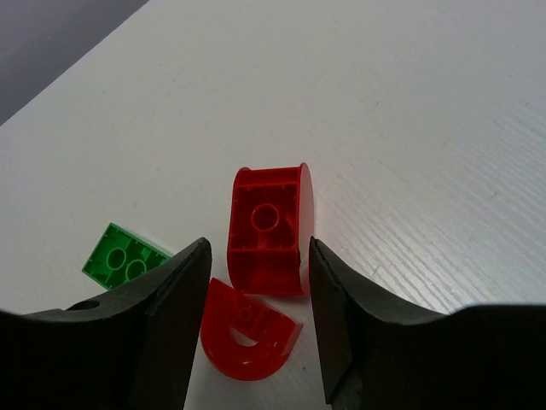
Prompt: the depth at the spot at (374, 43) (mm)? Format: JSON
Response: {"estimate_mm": 207}

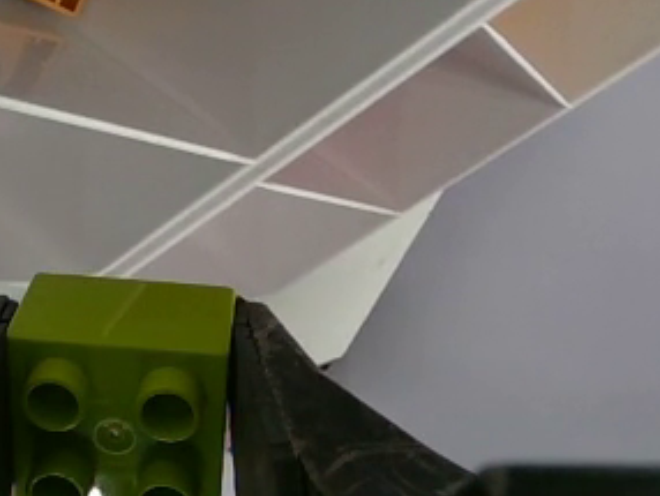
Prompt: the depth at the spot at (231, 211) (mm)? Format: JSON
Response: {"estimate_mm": 298}

